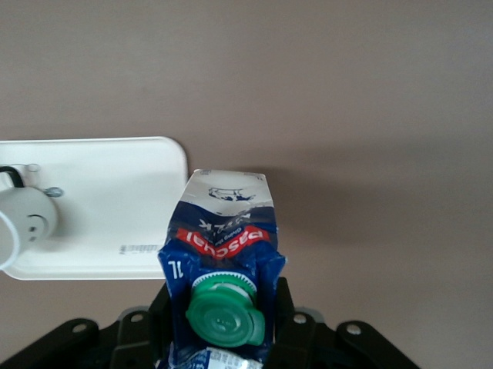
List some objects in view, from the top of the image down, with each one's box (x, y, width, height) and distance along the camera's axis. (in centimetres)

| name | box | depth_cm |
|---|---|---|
| white tray | [0, 137, 187, 143] | 43.5 |
| white mug | [0, 166, 58, 104] | 38.4 |

